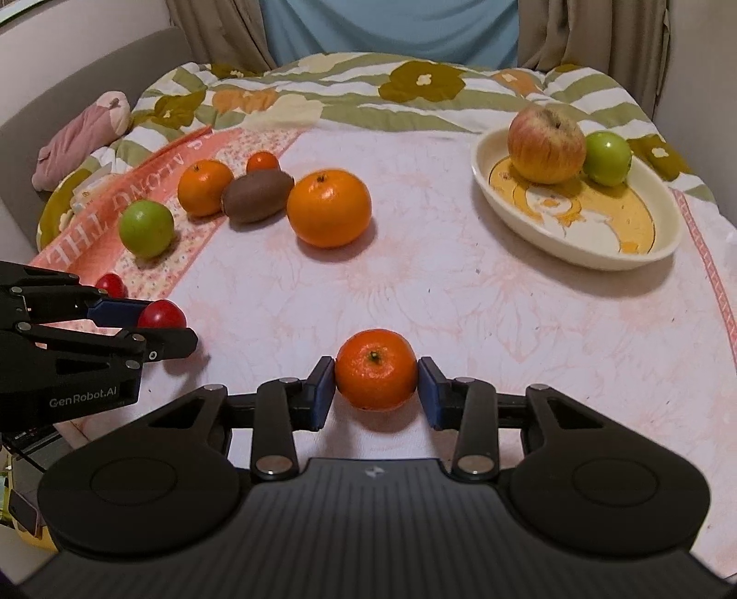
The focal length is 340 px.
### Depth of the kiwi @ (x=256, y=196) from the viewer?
Looks like 26.2 cm.

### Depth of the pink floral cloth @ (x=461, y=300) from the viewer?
Looks like 21.1 cm.

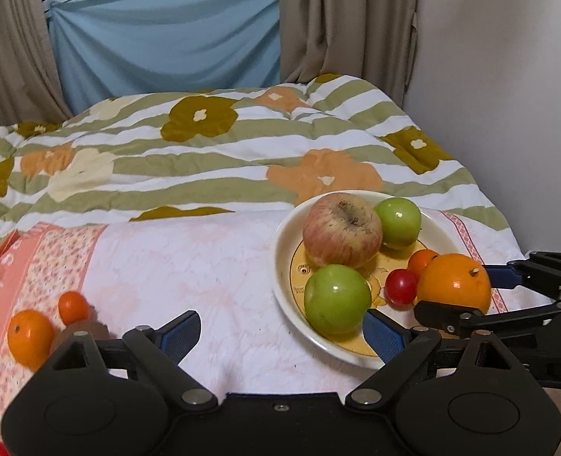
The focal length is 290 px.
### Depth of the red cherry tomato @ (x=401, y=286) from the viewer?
Looks like 23.1 cm.

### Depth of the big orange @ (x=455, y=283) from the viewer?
Looks like 16.6 cm.

